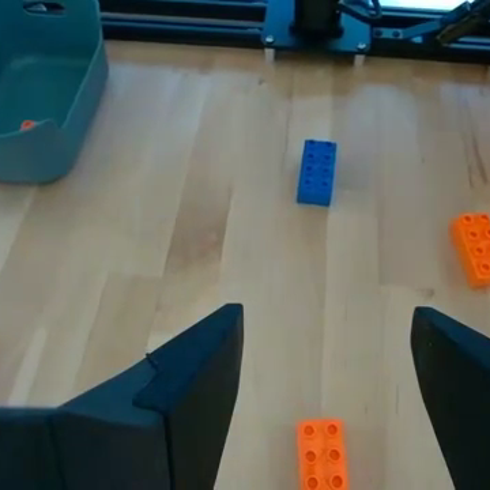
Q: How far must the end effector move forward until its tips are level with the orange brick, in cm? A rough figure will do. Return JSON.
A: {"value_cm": 14}
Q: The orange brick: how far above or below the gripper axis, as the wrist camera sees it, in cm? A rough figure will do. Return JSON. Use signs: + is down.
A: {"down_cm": 18}
